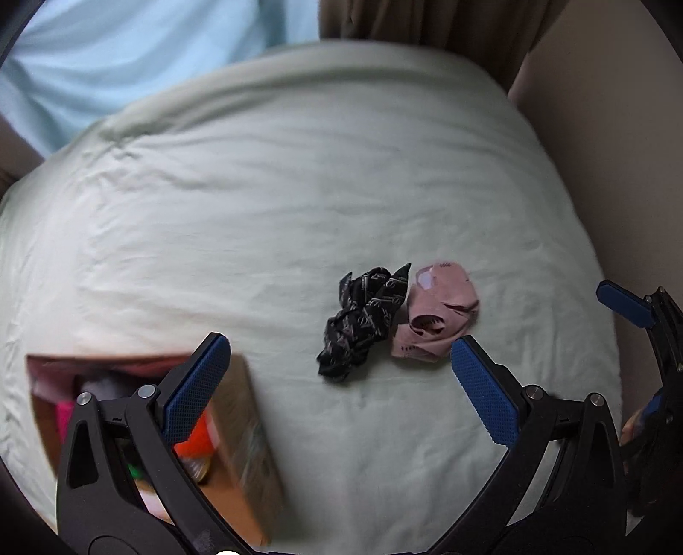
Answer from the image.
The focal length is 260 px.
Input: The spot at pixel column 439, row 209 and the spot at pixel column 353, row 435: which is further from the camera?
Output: the spot at pixel column 439, row 209
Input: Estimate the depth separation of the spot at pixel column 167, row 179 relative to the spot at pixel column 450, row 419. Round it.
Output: roughly 8 cm
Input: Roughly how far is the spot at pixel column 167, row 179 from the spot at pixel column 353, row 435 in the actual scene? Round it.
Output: roughly 38 cm
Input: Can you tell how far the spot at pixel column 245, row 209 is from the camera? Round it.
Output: roughly 28 cm
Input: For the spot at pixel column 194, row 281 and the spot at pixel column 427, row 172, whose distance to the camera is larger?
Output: the spot at pixel column 427, row 172
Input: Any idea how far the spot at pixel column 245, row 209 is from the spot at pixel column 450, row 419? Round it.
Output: roughly 31 cm
